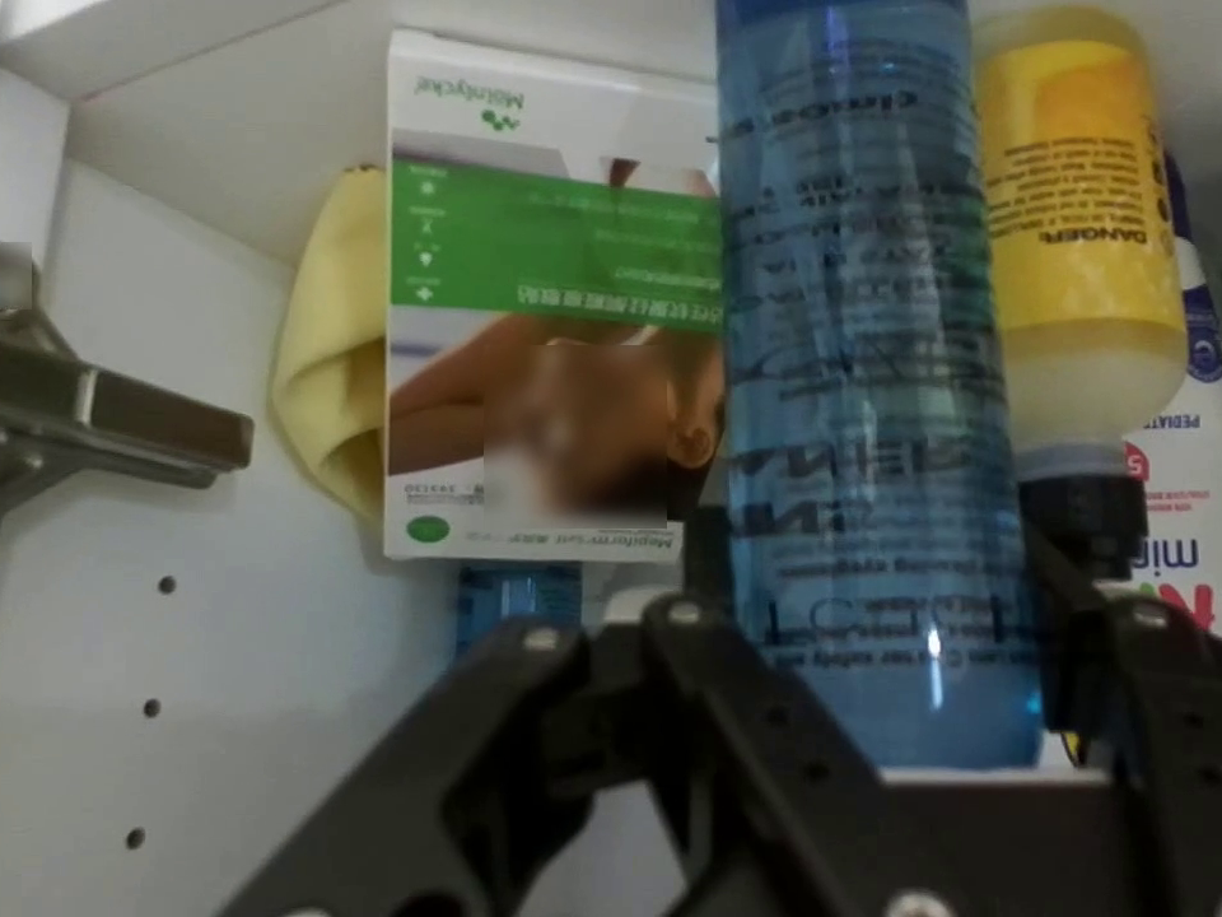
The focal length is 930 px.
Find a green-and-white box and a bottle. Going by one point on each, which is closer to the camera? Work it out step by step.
Green-and-white box: at (556, 367), depth ≈ 24.9 cm
Bottle: at (873, 501), depth ≈ 13.2 cm
Comparison: 13.2 < 24.9
Answer: bottle
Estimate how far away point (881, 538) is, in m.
0.131
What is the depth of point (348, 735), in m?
0.306
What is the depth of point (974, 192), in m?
0.147
